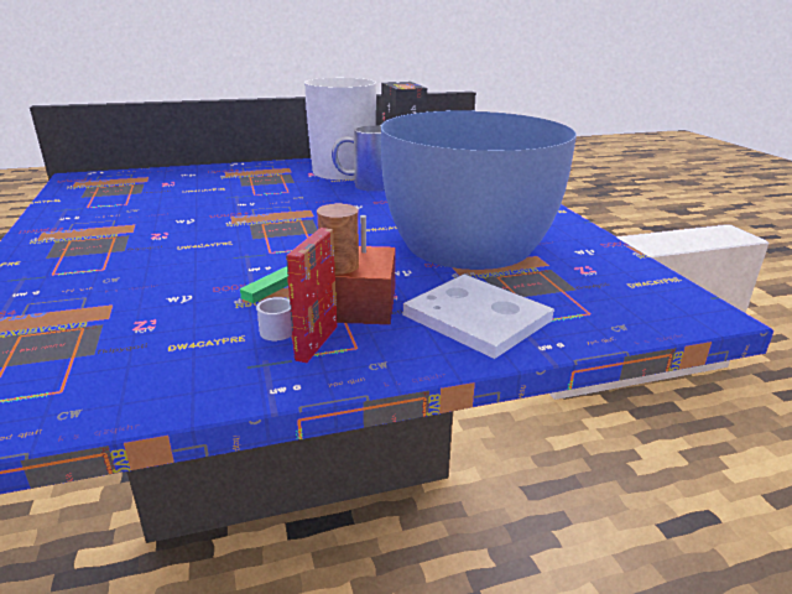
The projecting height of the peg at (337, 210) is 56 millimeters.
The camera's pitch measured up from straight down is 63 deg.
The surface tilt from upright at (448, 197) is 5 deg.
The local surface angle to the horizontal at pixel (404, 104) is 90 deg.
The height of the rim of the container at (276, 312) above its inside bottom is 22 millimeters.
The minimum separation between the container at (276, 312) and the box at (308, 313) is 22 millimeters.
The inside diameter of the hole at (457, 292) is 23 millimeters.
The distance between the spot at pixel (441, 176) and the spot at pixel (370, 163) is 340 millimeters.
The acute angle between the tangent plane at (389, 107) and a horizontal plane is 90 deg.
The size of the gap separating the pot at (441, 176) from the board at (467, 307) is 31 millimeters.
